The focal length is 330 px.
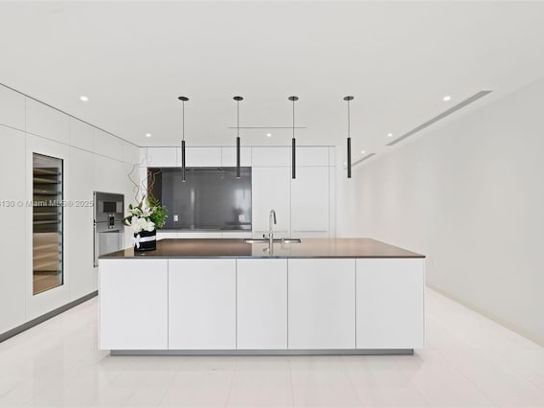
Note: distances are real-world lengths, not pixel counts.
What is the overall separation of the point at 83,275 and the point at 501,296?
503cm

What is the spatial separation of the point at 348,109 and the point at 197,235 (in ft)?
11.4

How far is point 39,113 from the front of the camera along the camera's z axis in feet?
11.7

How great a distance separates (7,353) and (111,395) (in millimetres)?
1343

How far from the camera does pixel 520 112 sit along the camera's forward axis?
3.19 m

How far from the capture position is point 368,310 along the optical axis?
2.77 metres

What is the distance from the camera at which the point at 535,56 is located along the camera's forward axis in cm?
247

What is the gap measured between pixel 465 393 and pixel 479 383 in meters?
0.21

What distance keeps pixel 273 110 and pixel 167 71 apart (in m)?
1.39

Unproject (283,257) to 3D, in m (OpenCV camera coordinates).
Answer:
(0.09, 0.45, 2.74)

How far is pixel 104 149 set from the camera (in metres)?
4.83

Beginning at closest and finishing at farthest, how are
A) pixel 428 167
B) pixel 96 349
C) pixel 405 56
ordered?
pixel 405 56, pixel 96 349, pixel 428 167

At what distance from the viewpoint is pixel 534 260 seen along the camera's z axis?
9.91ft

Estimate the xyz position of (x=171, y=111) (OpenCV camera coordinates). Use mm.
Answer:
(-1190, -1100, 3895)

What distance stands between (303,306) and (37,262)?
289 centimetres

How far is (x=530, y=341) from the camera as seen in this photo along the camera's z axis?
3038 millimetres

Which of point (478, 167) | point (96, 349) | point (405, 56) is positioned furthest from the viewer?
point (478, 167)

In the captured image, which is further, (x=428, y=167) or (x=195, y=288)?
(x=428, y=167)

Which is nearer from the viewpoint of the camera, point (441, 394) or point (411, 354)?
point (441, 394)

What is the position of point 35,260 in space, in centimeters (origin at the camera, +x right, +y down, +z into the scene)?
(-251, 61, 351)

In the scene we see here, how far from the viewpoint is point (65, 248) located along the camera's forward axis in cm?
398

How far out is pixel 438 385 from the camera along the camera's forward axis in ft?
7.56

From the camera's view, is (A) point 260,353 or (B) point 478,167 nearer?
(A) point 260,353
